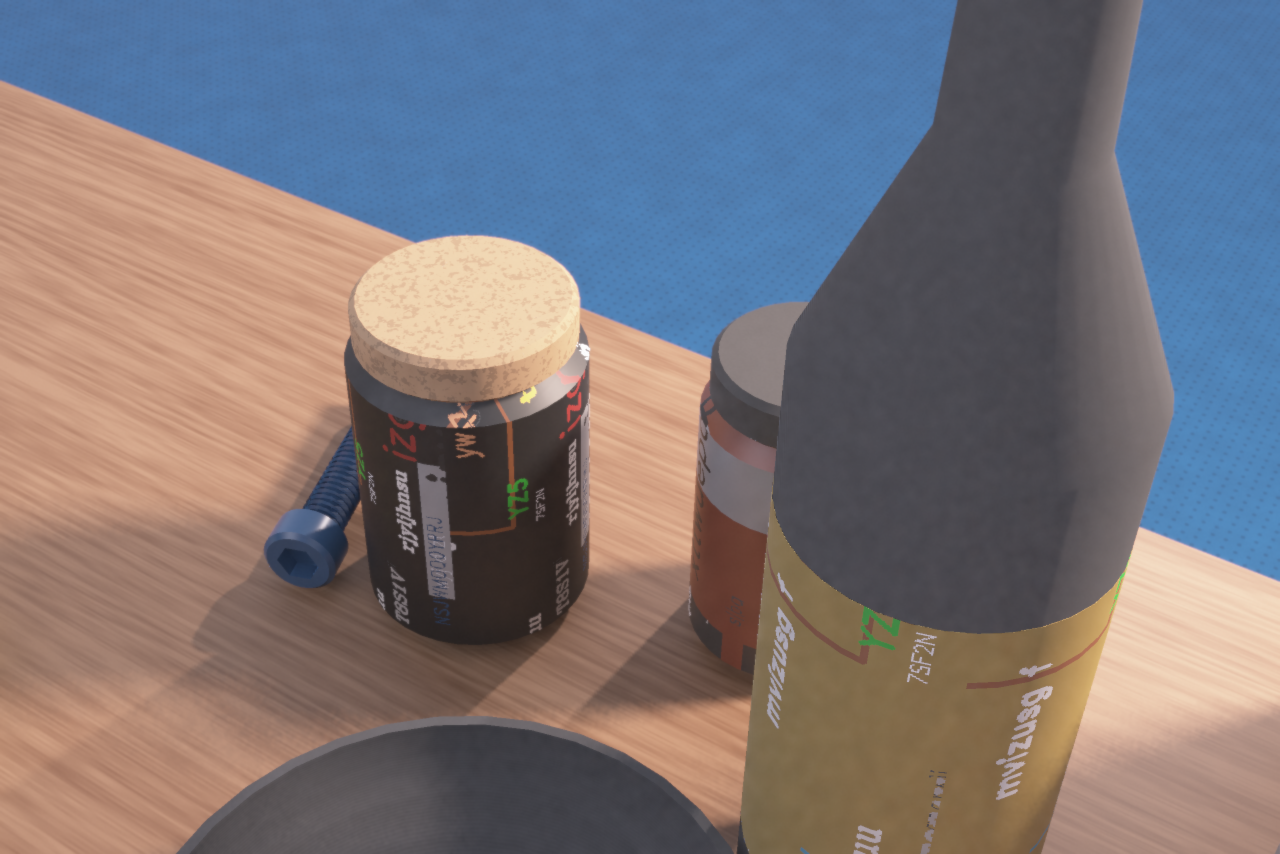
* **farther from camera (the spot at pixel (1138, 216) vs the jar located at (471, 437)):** spot at pixel (1138, 216)
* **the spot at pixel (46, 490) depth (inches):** 21.9
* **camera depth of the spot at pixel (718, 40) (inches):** 114.4
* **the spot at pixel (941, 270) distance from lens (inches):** 11.0
